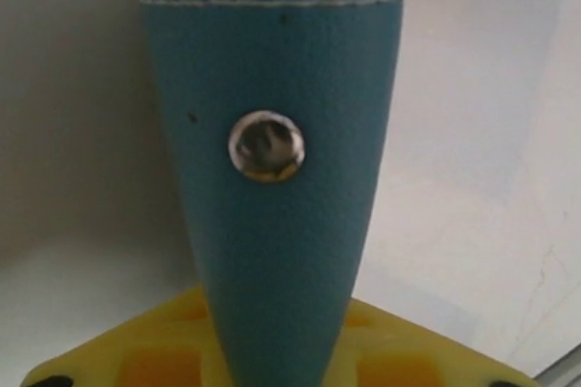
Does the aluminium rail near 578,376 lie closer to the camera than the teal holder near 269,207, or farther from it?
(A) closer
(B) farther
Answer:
B
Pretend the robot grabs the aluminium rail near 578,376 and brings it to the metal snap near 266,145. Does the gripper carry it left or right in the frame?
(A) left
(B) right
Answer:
A
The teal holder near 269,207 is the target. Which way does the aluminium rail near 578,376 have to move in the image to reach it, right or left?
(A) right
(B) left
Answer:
B
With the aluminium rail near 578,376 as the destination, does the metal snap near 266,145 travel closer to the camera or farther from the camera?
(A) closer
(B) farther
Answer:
B
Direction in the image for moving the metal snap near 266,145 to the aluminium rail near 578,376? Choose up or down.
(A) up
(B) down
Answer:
B
